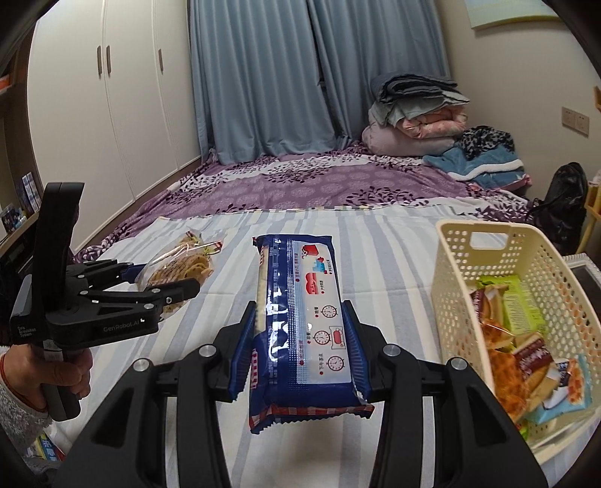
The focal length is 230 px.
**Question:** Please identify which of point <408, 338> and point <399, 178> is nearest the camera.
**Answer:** Point <408, 338> sits closer.

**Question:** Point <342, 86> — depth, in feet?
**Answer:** Maybe 4.0 ft.

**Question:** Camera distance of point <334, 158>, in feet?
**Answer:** I'd say 4.2 ft.

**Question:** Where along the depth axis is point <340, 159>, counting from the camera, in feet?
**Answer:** Point <340, 159> sits about 4.1 ft away.

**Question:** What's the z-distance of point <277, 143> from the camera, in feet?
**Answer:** 4.9 ft.

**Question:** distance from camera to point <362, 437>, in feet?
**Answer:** Around 0.5 ft.

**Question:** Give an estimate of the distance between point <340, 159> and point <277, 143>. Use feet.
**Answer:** Approximately 1.6 ft.

